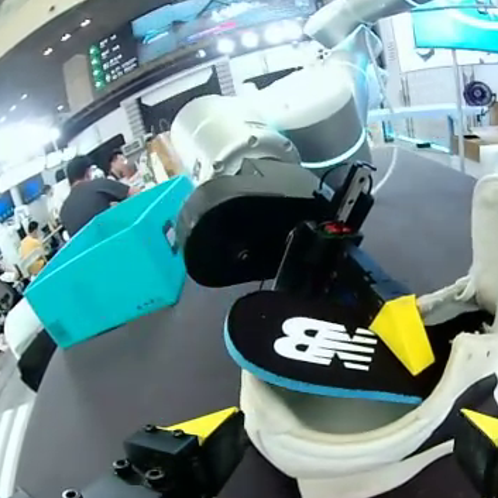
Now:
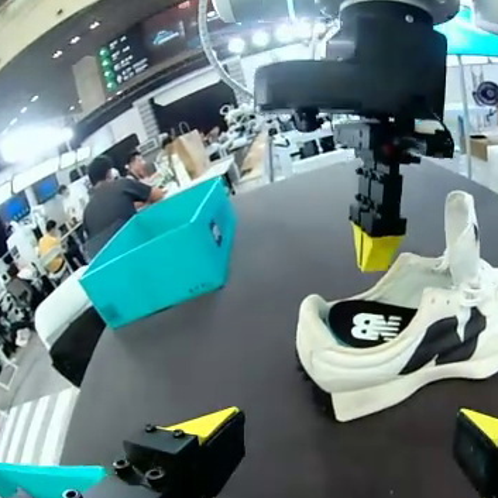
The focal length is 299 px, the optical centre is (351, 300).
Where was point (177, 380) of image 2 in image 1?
[117, 424]
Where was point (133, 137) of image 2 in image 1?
[119, 137]
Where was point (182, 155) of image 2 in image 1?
[161, 154]
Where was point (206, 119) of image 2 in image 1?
hidden
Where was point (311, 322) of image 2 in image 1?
[254, 392]
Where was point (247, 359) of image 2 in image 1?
[195, 405]
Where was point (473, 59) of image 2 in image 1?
[466, 57]
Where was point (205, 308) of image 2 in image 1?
[155, 329]
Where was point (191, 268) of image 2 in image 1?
[139, 281]
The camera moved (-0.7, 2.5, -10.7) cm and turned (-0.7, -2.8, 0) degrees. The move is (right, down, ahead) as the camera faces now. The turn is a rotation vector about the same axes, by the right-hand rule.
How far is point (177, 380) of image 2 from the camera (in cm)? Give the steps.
Match in image 1: (117, 424)
Lens distortion: too large to triangulate
Depth by eye ≈ 36.1 cm
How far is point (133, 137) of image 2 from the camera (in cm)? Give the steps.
Match in image 1: (119, 137)
Lens distortion: too large to triangulate
Depth by eye ≈ 440.2 cm
